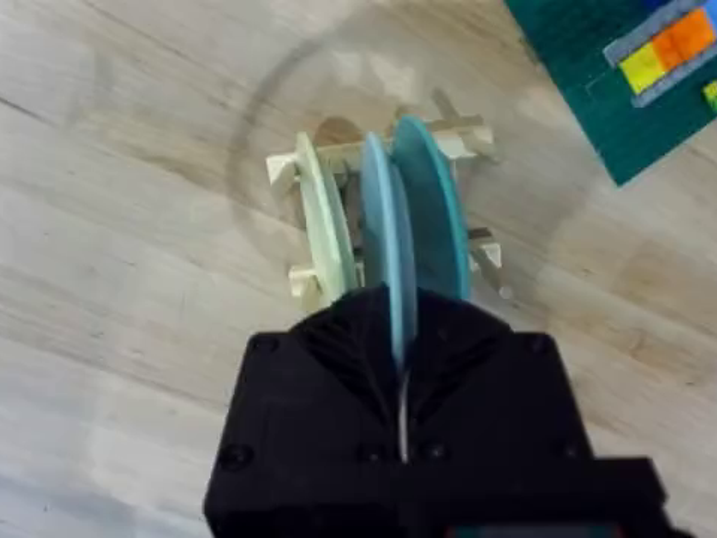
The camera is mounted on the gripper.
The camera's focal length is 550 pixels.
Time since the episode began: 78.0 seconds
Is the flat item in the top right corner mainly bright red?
No, the flat item in the top right corner is mainly dark green.
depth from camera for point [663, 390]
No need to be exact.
373 mm.
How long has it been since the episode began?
78.0 seconds
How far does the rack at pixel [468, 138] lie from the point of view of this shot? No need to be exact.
281 mm.
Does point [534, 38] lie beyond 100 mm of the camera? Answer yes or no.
Yes.
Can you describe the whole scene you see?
Your black gripper is reaching toward a small pale rack on a light wooden surface, with a blue plate between its fingers. A pale yellow-green plate and a teal plate stand upright on either side of it. In the top right corner is part of a dark green item with blue, orange, yellow and grey pieces on it.
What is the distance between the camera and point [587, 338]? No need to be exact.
358 mm.
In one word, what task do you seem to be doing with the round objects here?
Racking
